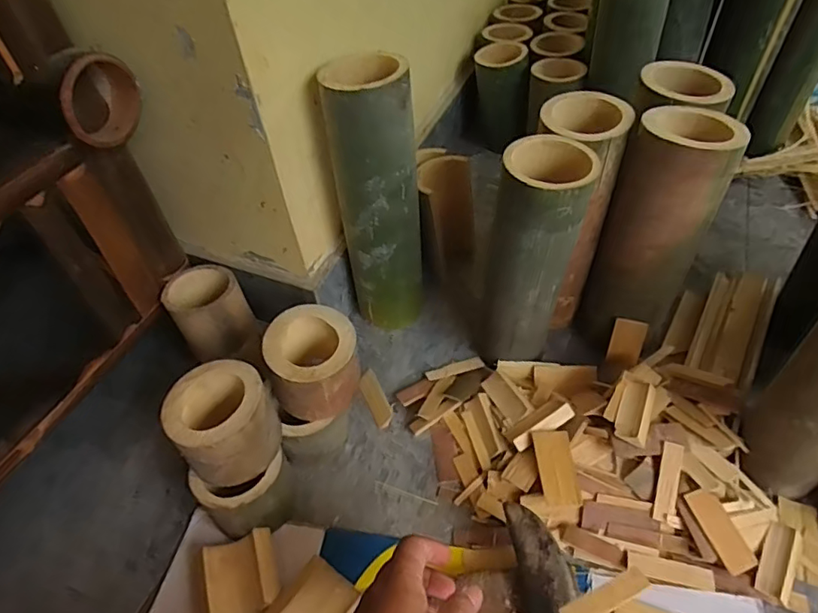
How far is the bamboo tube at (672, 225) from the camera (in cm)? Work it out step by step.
Edge pixels: (704, 109), (594, 344)
True span ≈ 28.2 cm
Span in the image = √((704 - 594)² + (344 - 109)²) = 259 px
Focal length ≈ 540 px
Depth = focal length · true span / span in the image = 540 · 28.2 / 259 = 58.8 cm
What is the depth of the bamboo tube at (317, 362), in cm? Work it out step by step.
Edge pixels: (311, 304), (311, 421)
True span ≈ 12.1 cm
Span in the image = 421 - 304 = 117 px
Depth = focal length · true span / span in the image = 540 · 12.1 / 117 = 55.8 cm
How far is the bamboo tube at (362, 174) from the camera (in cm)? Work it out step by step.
Edge pixels: (358, 52), (404, 326)
True span ≈ 32.7 cm
Span in the image = √((404 - 358)² + (326 - 52)²) = 278 px
Depth = focal length · true span / span in the image = 540 · 32.7 / 278 = 63.5 cm
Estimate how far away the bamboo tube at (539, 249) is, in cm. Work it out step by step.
Edge pixels: (555, 135), (520, 360)
True span ≈ 24.1 cm
Span in the image = √((555 - 520)² + (360 - 135)²) = 228 px
Depth = focal length · true span / span in the image = 540 · 24.1 / 228 = 57.1 cm
